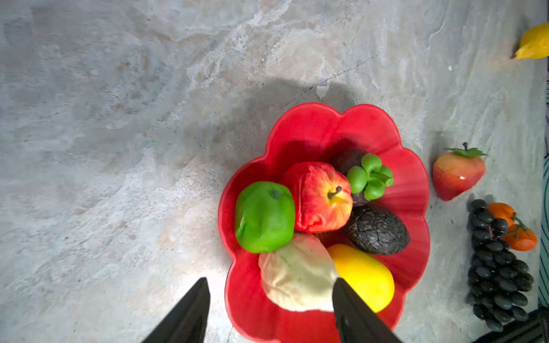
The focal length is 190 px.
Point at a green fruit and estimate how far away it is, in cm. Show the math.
Location: (264, 217)
Edges: (265, 181), (265, 252)
Span in the image = 252 − 181 = 71 px
Real span ≈ 5.4 cm
Distance = focal length × real span / span in the image = 190 × 5.4 / 71 = 14.5 cm
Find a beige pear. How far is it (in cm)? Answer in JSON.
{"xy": [297, 273], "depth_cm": 15.3}
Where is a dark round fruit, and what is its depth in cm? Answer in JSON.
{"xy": [369, 176], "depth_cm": 19.1}
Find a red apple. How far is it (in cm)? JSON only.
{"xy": [319, 197], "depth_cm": 16.1}
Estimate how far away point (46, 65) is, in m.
0.158
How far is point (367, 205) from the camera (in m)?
0.218
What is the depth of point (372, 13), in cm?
26.0
